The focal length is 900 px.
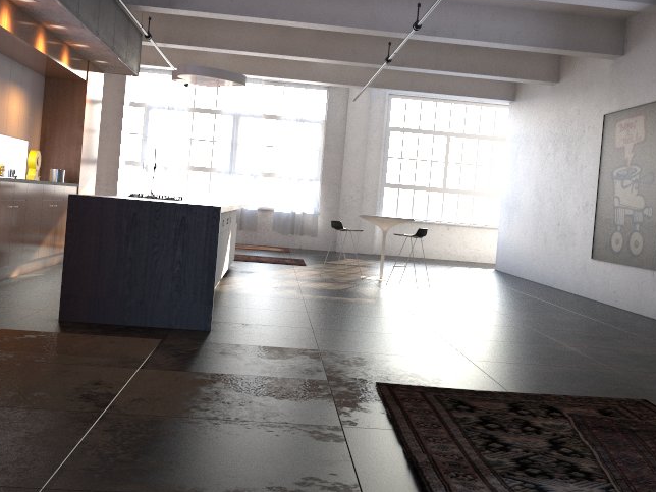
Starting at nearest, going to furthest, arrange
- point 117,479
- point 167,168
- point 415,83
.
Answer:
point 117,479
point 415,83
point 167,168

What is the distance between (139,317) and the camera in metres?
6.96

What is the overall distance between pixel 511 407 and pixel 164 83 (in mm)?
16797

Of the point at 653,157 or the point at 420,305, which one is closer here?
the point at 420,305

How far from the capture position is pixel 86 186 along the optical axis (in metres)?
12.8

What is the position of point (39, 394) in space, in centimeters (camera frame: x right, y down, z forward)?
(-140, 72, 448)

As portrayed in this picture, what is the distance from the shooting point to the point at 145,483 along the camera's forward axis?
325cm

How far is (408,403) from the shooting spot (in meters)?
4.81

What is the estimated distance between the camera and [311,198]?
20.6m

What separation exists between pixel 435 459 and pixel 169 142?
1750cm

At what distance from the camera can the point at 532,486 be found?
11.4 ft

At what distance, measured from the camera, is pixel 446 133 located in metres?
21.1

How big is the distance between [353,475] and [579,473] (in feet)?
3.13

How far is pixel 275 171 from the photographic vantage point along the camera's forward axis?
2074cm

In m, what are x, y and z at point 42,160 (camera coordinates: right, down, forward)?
(-3.83, -1.15, 12.25)

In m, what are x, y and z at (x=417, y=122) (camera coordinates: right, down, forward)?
(2.09, -2.90, 21.06)

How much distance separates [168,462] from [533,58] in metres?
13.0

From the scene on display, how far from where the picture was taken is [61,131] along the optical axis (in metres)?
12.2

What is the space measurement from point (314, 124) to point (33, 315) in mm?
14032

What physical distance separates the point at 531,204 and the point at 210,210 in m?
10.5

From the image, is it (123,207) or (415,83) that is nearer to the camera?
(123,207)

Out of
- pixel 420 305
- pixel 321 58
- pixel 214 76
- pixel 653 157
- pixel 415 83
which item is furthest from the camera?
pixel 415 83

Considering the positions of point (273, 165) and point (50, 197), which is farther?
point (273, 165)
